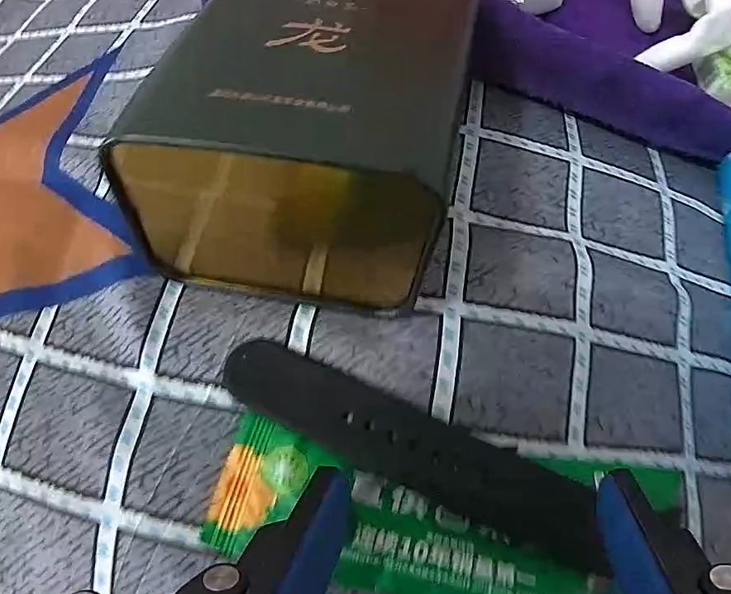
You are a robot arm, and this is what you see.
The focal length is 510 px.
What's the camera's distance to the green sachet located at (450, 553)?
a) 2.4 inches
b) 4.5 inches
b)
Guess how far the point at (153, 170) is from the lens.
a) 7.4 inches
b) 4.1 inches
b)
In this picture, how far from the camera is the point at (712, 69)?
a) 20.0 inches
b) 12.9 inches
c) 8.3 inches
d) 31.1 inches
c)
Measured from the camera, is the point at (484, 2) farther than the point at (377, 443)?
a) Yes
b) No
a)
